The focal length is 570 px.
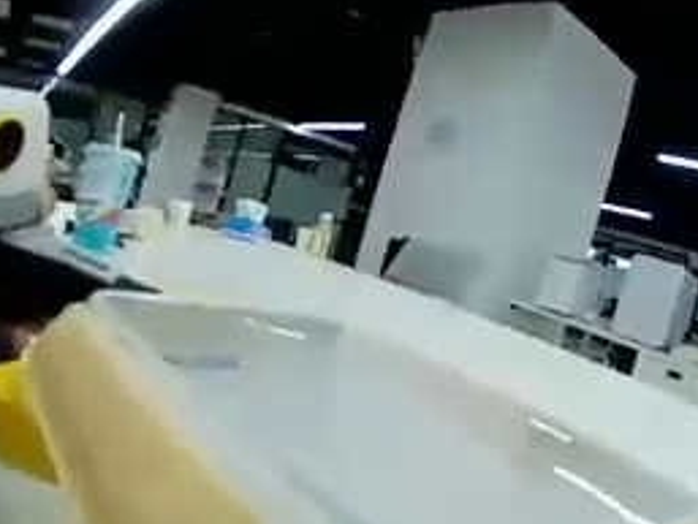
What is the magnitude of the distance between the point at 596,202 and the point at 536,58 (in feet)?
3.65

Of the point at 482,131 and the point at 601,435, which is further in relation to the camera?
the point at 482,131

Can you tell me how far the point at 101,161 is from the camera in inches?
30.42

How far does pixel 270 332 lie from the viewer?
0.799 ft

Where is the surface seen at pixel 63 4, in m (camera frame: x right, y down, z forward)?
(-3.076, -2.898, 5.182)

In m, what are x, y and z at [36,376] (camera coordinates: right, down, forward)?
(-0.085, 0.027, 0.137)

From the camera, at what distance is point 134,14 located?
5244 mm

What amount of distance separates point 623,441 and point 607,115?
11.757 ft

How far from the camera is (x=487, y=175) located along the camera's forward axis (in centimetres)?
316.8

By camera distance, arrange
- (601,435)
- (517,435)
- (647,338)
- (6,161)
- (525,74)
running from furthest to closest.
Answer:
(525,74)
(647,338)
(601,435)
(6,161)
(517,435)

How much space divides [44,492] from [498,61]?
352.2cm

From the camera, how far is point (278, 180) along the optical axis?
6.16 metres

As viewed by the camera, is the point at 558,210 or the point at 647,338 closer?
the point at 647,338

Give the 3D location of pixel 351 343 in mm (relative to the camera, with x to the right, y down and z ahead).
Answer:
(1, 36, 254)

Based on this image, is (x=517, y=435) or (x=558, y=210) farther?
(x=558, y=210)

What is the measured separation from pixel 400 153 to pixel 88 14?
418.3 cm

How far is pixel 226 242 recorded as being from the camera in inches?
57.89

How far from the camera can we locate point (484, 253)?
308.2 centimetres

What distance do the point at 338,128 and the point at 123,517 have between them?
5.71 metres

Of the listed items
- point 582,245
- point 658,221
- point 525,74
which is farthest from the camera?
point 658,221

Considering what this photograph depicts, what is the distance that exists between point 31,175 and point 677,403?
3.212ft

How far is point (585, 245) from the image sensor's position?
3.61 m

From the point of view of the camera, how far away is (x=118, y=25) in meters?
5.56
